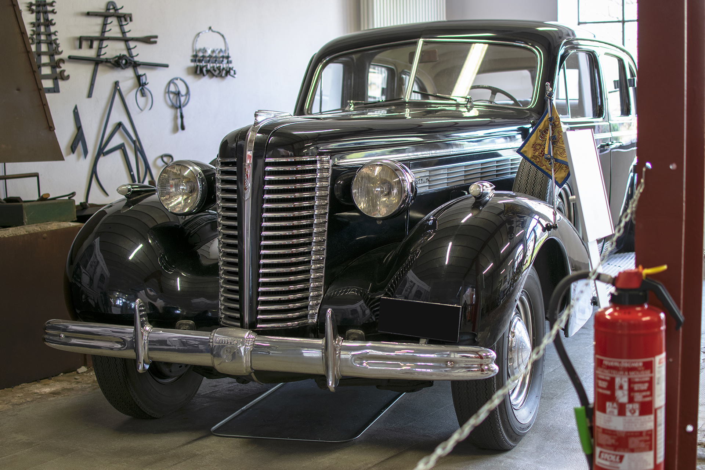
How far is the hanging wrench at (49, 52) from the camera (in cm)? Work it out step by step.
Edge pixels: (35, 53), (62, 52)
Physical size parallel to the image plane ≈ 21.5 cm
Apparent size = √((62 − 35)² + (53 − 52)²) = 27 px
Focal length ≈ 650 px
Distance = focal length × physical size / apparent size = 650 × 21.5 / 27 = 517.6 cm
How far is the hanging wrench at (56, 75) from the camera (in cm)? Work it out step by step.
Edge pixels: (40, 75), (69, 75)
Physical size parallel to the image plane ≈ 23.2 cm
Apparent size = 69 − 40 = 29 px
Distance = focal length × physical size / apparent size = 650 × 23.2 / 29 = 520.0 cm
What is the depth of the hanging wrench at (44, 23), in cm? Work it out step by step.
Edge pixels: (31, 24), (55, 22)
Physical size parallel to the image plane ≈ 18.8 cm
Apparent size = √((55 − 31)² + (24 − 22)²) = 24 px
Distance = focal length × physical size / apparent size = 650 × 18.8 / 24 = 509.2 cm
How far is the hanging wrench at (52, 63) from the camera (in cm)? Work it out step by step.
Edge pixels: (37, 66), (64, 60)
Physical size parallel to the image plane ≈ 21.8 cm
Apparent size = √((64 − 37)² + (66 − 60)²) = 28 px
Distance = focal length × physical size / apparent size = 650 × 21.8 / 28 = 506.1 cm
